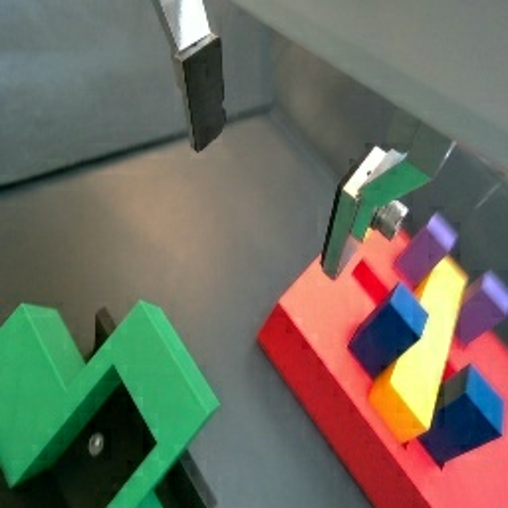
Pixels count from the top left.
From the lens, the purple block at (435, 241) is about 33 centimetres away.
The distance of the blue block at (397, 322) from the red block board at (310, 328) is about 7 centimetres.
